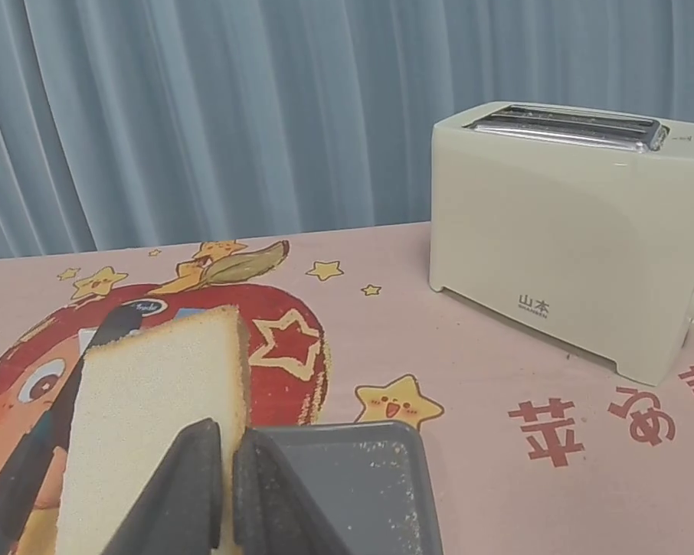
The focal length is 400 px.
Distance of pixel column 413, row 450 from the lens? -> The depth is 0.249 m.
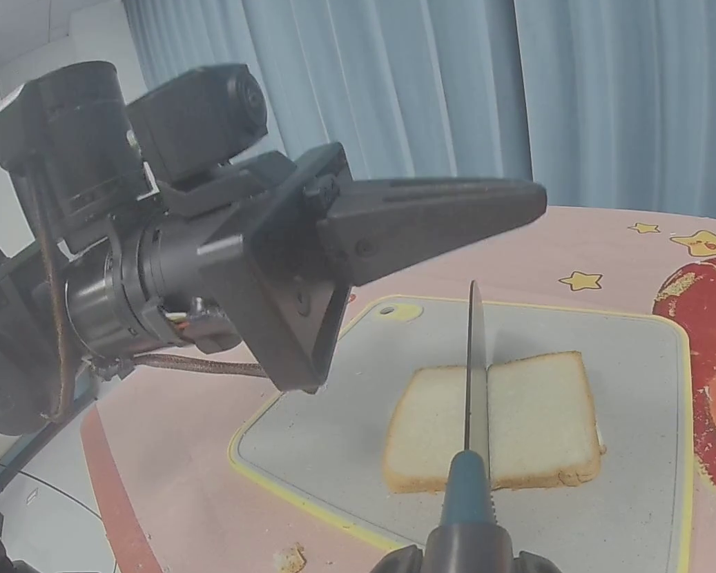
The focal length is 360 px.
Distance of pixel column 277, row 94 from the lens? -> The depth is 1.621 m.
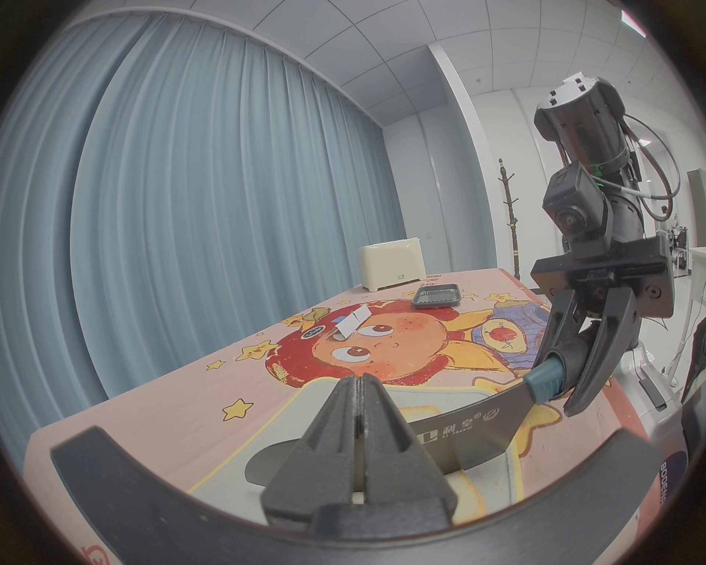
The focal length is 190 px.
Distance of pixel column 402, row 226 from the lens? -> The depth is 2.666 m.
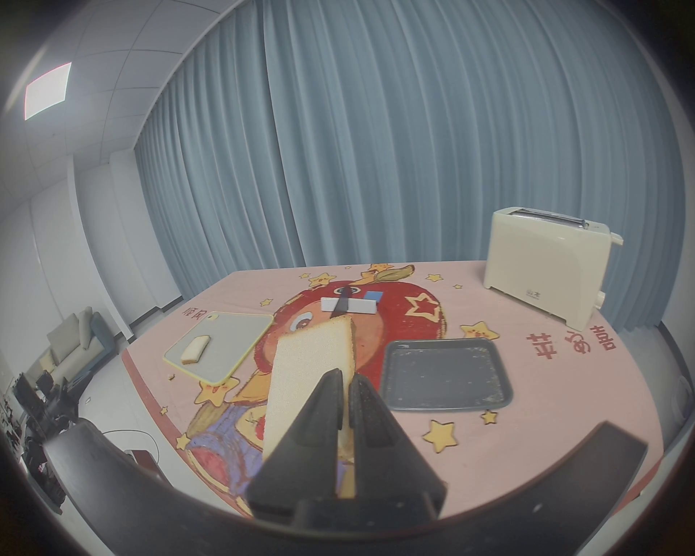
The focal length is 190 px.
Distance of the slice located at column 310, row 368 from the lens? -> The depth is 0.095 m.
